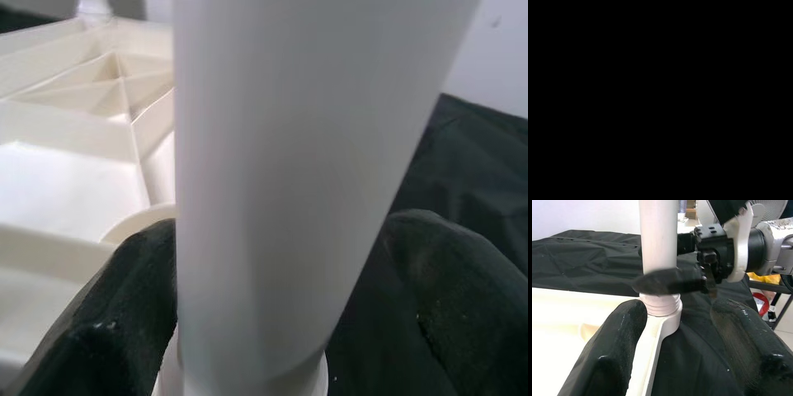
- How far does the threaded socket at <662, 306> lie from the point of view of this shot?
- Around 20.3 cm
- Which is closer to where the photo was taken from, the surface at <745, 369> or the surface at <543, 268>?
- The surface at <745, 369>
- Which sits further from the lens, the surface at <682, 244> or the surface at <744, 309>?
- The surface at <682, 244>
